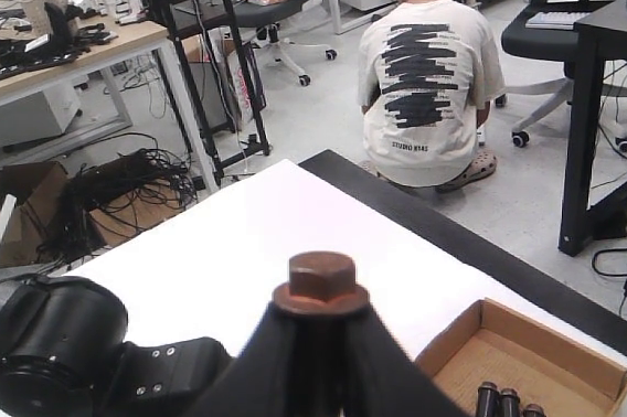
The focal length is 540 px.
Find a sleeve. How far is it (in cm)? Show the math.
Position in the image: (489, 85)
Opposite edges: (488, 23), (488, 100)
Apparent span = 100 − 23 = 77 px
True span ≈ 25.7 cm
Distance = focal length × true span / apparent span = 540 × 25.7 / 77 = 180.2 cm
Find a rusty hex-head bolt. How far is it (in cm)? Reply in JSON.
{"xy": [322, 288], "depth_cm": 10.2}
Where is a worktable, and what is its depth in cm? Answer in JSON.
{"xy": [421, 264], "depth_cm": 71.5}
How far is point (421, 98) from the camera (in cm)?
172.2
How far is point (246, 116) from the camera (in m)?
2.743
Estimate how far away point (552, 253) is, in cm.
169.5
